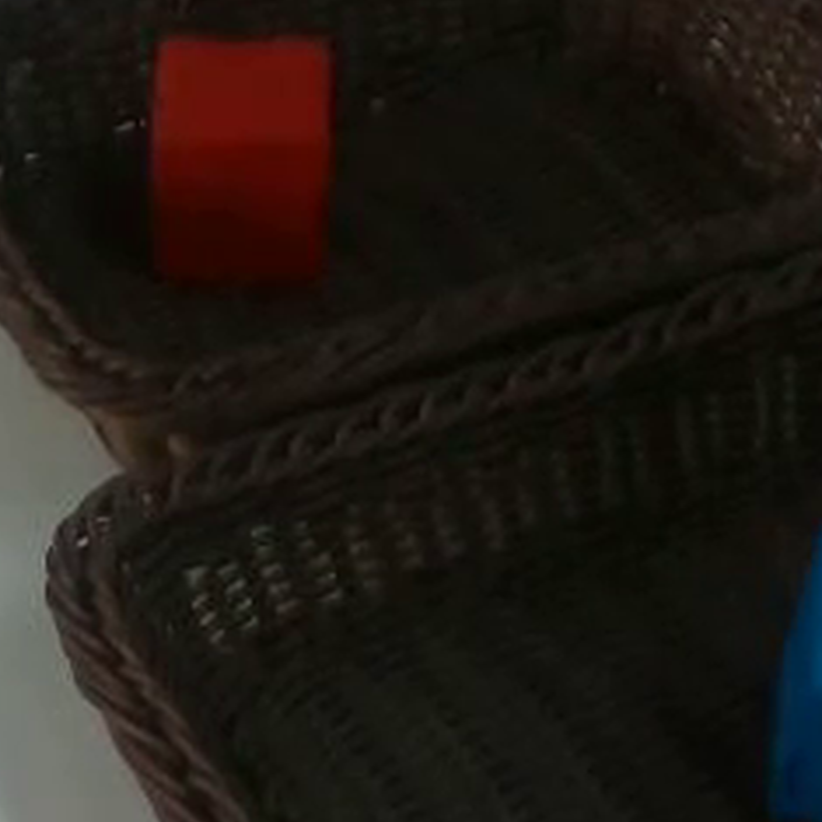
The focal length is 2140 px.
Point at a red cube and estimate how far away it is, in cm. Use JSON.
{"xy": [243, 110], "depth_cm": 59.1}
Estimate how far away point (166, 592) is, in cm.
51.3
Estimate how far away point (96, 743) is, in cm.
53.8
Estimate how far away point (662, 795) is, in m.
0.508
